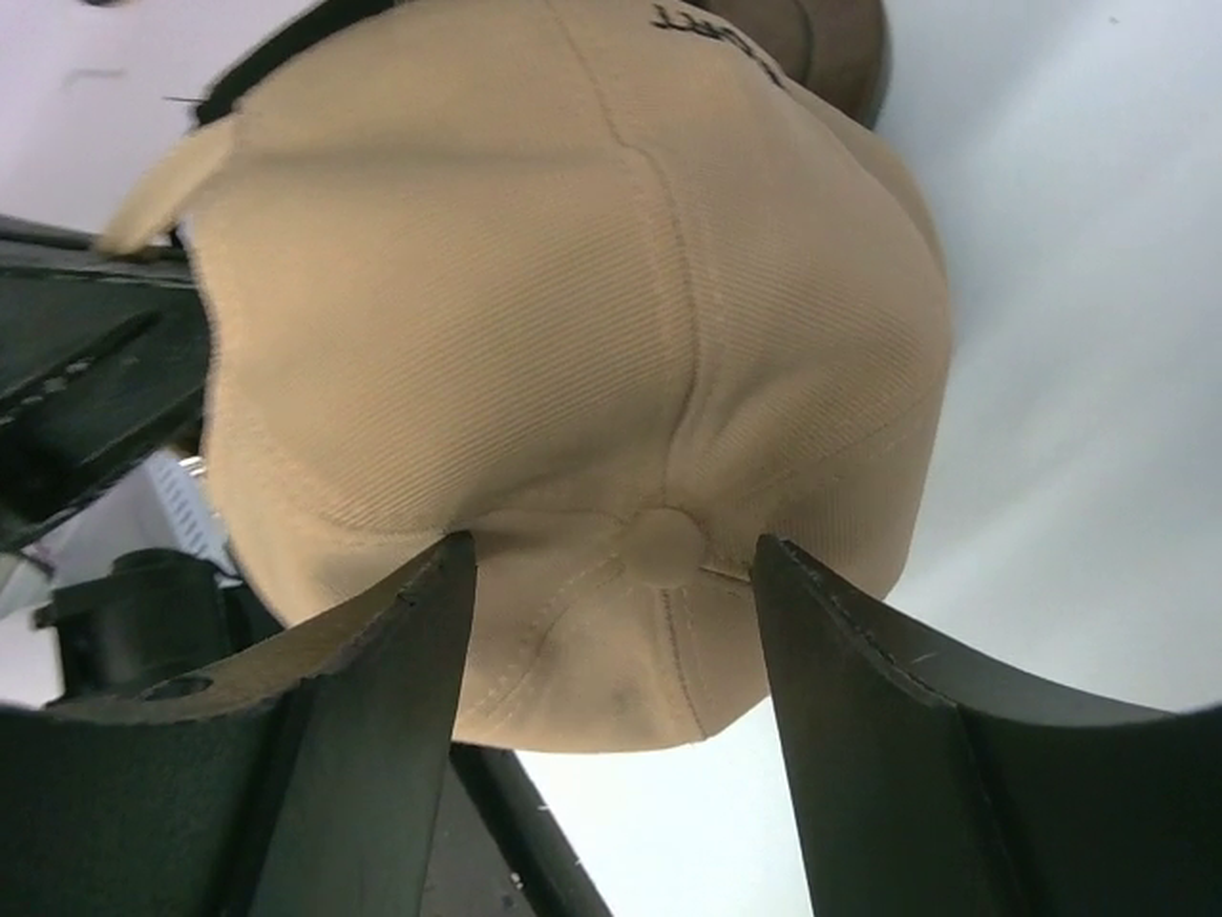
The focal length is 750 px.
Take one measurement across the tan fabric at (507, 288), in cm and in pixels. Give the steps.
Real size ≈ 14.1 cm
Edge pixels: (314, 49), (750, 588)
Size in pixels = √((750 - 314)² + (588 - 49)²) = 693 px
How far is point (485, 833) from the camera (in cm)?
41.4
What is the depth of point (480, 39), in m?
0.14
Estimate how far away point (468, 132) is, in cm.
13.4
